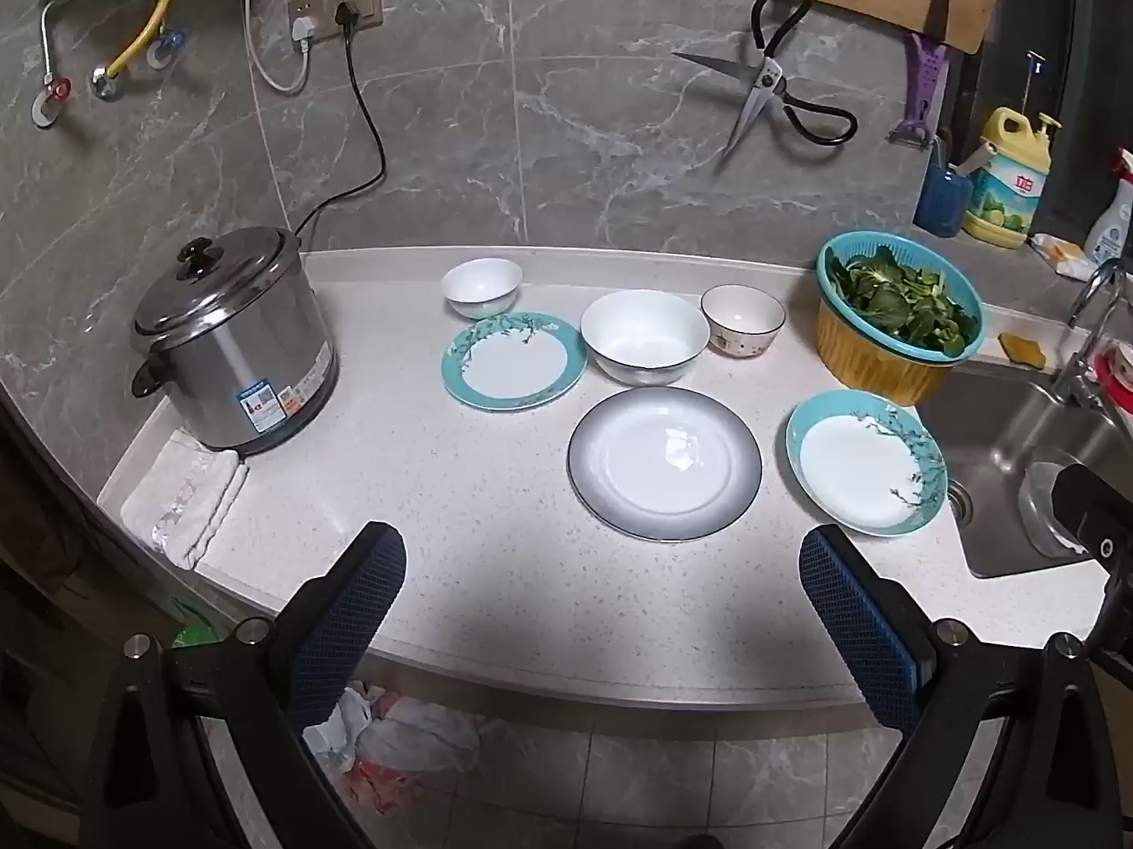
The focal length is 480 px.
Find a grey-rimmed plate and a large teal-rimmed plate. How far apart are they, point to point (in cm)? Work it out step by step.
Grey-rimmed plate: pixel (665, 463), depth ≈ 51.2 cm
Large teal-rimmed plate: pixel (868, 463), depth ≈ 50.8 cm
Gap in the image plane ≈ 25.1 cm
Depth gap = 51.2 - 50.8 = 0.4 cm
Distance = √(gap in the image plane² + depth gap²) = √(25.1² + 0.4²) = 25.1 cm
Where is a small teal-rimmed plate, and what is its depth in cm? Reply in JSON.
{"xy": [512, 362], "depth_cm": 63.1}
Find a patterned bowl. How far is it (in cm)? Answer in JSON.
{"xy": [743, 319], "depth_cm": 68.9}
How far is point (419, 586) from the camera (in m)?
0.408
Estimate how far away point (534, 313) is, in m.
0.678
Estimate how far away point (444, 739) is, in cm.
91.1
